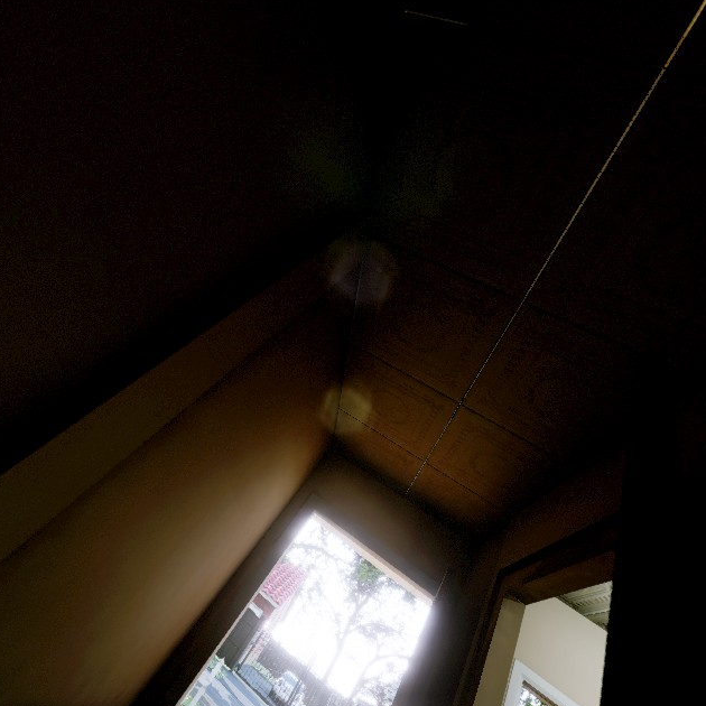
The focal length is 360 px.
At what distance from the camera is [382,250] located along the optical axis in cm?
223

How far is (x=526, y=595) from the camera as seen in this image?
7.97 ft

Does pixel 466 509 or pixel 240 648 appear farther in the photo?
pixel 240 648

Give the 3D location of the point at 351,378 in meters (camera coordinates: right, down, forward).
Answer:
(-0.02, 0.23, 3.25)

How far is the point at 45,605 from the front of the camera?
1.37 m

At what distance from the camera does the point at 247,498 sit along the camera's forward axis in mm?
2688

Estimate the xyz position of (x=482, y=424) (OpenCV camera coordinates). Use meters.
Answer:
(0.96, 0.53, 2.67)

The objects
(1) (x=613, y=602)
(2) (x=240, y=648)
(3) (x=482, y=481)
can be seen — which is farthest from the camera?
(2) (x=240, y=648)

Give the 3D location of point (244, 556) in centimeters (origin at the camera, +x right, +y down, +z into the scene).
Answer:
(-102, 192, 339)

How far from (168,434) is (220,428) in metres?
0.36

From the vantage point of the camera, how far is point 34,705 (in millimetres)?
1629

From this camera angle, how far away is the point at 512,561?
2629 mm

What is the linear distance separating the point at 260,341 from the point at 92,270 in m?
0.81

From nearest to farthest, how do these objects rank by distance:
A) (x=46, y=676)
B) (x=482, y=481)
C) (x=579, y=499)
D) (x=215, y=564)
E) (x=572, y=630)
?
(x=46, y=676), (x=579, y=499), (x=215, y=564), (x=482, y=481), (x=572, y=630)

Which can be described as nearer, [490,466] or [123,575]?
[123,575]

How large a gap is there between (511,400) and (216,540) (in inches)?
90.0

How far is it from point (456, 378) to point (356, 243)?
117 cm

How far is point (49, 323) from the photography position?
0.89 meters

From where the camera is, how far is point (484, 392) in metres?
2.47

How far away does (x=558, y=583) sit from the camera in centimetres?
211

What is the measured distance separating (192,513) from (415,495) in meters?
2.56

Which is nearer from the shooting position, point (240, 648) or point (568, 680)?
point (568, 680)

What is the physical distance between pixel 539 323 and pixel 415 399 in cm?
123
